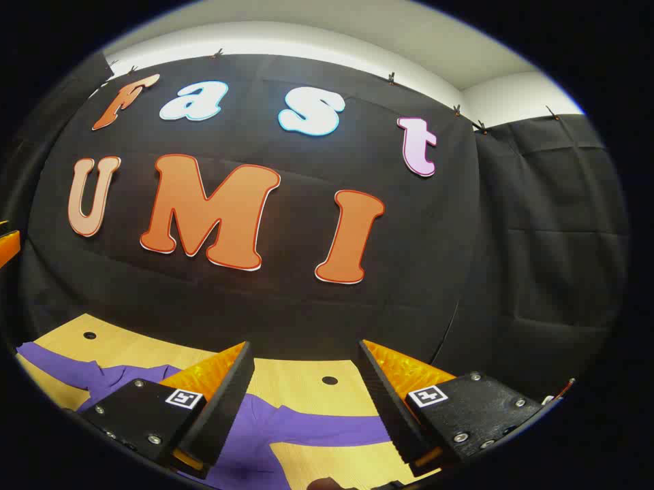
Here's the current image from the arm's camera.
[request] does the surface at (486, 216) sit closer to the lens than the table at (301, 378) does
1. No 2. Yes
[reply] 1
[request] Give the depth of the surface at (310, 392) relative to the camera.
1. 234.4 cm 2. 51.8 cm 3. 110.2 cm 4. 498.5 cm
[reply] 2
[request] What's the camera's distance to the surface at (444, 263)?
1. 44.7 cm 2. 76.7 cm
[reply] 2
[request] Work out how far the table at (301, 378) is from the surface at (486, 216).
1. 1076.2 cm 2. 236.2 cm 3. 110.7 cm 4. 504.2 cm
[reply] 3
